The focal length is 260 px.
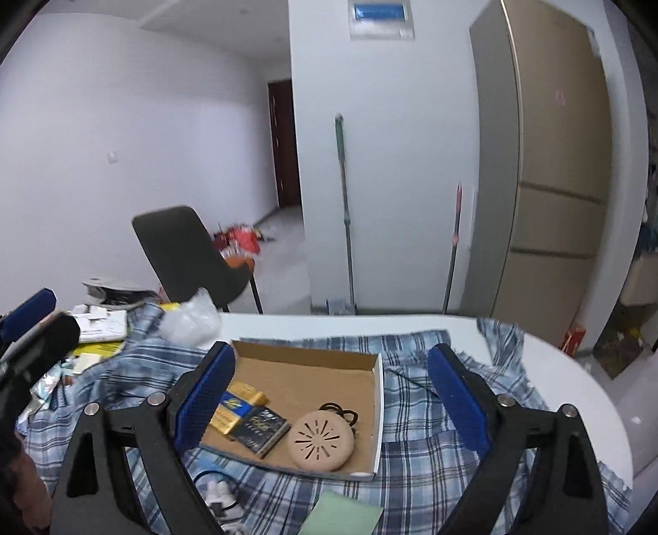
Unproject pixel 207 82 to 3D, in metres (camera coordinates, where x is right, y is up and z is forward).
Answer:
(-1.283, 1.973, 2.015)

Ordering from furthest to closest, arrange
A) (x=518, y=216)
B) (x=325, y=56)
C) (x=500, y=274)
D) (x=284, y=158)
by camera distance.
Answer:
(x=284, y=158) → (x=325, y=56) → (x=500, y=274) → (x=518, y=216)

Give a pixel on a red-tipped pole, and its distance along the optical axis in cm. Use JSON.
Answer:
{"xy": [455, 244], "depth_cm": 98.9}

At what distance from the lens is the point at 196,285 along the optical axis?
1020 millimetres

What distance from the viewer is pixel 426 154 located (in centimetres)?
114.6

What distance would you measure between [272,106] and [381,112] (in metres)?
3.209

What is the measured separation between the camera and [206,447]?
0.790ft

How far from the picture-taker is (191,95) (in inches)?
72.42

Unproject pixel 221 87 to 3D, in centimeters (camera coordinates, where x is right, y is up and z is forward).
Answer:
(-122.8, 206.9, 227.2)

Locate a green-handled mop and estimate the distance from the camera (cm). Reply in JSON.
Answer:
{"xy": [345, 210], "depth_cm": 133.8}

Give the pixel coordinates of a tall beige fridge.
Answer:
(550,181)

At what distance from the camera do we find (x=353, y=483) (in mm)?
220

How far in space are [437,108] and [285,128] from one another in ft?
10.471

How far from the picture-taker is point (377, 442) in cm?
23.7

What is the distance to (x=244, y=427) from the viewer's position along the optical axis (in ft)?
0.884

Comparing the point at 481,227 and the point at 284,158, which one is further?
the point at 284,158

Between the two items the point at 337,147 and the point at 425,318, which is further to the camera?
the point at 337,147

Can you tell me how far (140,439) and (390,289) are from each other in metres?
1.529

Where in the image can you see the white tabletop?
(576, 397)

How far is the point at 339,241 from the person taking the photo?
1445 millimetres

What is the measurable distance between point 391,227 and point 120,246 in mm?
1787

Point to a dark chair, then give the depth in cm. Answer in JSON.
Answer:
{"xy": [191, 253], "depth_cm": 94.4}
